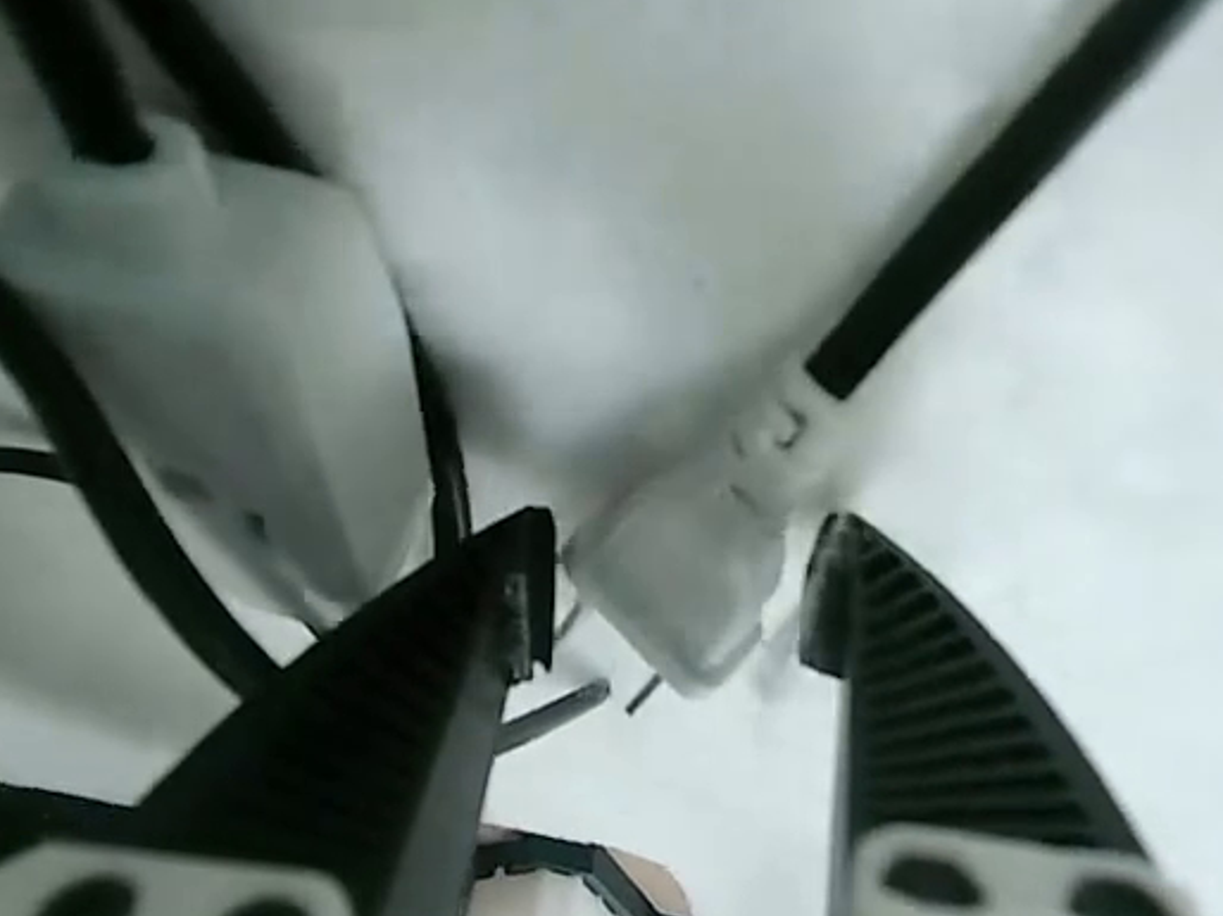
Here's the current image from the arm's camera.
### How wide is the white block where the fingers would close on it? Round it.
3 centimeters

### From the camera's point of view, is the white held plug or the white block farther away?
The white held plug

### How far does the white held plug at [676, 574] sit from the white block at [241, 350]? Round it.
5 centimeters

